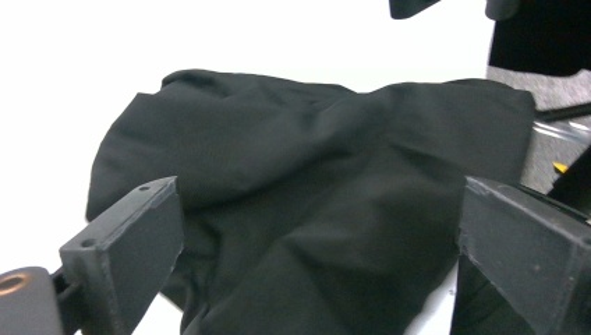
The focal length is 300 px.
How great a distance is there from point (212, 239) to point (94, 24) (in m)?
0.260

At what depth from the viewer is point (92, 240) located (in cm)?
6.1

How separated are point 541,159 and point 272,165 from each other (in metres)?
1.272

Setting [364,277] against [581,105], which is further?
[581,105]

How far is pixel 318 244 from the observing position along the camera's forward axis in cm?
16.3

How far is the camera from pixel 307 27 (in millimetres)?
304

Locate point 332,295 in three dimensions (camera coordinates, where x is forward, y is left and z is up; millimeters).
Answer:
(158, -20, -67)

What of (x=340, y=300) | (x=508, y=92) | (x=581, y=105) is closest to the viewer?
(x=340, y=300)

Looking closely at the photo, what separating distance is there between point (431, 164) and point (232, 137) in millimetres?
126

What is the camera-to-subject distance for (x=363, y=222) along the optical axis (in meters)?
0.171

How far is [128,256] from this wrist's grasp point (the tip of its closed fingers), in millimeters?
67

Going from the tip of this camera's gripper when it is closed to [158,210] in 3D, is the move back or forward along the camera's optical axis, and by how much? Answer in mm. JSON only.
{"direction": "back", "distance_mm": 34}

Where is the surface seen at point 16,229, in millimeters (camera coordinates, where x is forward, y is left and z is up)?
(180, 168, -37)

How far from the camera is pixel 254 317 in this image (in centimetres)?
14.9

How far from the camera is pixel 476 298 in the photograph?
171mm

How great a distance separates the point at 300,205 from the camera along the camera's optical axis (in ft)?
0.593

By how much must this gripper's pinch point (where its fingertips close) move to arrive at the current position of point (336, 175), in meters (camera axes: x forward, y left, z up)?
(0.076, -0.016, 0.003)

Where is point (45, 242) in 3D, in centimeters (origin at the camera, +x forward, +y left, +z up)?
(17.7, 14.8, -4.4)

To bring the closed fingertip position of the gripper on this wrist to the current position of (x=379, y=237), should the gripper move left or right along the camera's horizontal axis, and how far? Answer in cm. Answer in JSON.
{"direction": "right", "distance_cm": 3.8}

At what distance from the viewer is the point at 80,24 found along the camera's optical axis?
287 mm

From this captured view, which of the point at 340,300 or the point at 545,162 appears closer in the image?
the point at 340,300

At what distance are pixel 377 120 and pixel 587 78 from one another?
1.603 meters

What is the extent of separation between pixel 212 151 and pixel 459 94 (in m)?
0.177

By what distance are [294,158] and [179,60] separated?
161 mm

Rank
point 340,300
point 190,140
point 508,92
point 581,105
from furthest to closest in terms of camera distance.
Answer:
point 581,105, point 508,92, point 190,140, point 340,300

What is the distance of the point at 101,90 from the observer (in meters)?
0.244

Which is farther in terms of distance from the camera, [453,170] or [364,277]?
[453,170]
